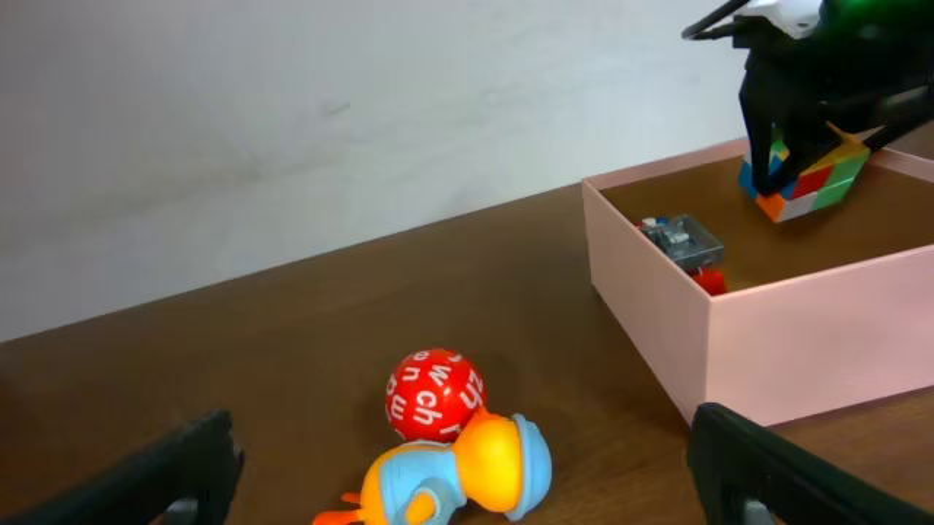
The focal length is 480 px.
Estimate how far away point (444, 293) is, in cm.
48.0
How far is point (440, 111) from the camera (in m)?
0.581
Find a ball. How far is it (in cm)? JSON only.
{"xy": [435, 394], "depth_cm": 28.7}
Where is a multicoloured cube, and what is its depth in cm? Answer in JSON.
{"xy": [819, 190], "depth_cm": 31.9}
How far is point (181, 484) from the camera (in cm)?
7.6
